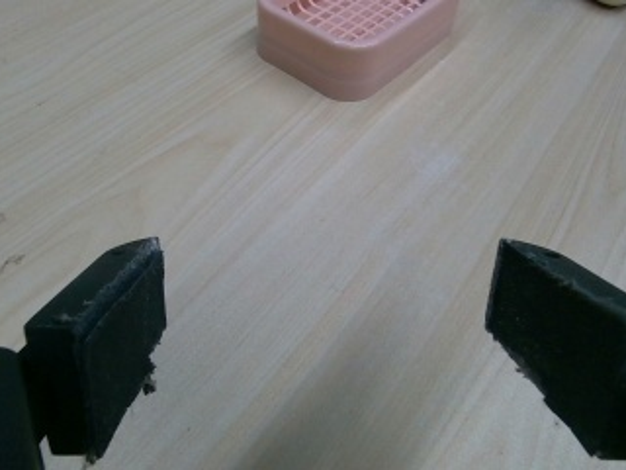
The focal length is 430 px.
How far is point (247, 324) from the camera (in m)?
0.177
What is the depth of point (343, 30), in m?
0.242
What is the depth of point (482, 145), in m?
0.232
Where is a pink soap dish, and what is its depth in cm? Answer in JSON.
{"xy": [343, 44], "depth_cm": 22.3}
